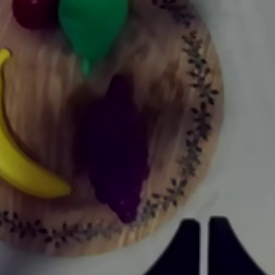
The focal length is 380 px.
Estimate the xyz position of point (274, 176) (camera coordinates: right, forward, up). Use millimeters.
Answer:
(148, 392, -43)

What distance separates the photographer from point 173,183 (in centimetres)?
36.9

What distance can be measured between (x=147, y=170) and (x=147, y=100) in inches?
2.81

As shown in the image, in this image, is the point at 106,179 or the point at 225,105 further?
the point at 225,105

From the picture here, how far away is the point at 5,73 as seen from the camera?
35.2 cm

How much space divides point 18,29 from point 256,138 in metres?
0.27

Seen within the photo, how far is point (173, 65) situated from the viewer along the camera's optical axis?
36.8 cm

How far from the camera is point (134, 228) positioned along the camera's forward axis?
365mm

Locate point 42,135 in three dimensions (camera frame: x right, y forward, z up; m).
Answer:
(-0.092, 0.359, 0.002)

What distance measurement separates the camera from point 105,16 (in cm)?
31.7

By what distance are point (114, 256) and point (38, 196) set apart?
9.8 centimetres

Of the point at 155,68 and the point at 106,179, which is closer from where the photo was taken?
the point at 106,179

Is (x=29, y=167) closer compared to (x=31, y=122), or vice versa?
(x=29, y=167)

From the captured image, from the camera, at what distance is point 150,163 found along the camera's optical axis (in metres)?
0.37

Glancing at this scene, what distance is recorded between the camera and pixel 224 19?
37.6cm

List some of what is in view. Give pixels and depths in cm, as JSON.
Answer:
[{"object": "grapes", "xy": [116, 147], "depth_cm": 32.4}]

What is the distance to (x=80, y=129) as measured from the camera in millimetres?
339

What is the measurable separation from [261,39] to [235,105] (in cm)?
7.9
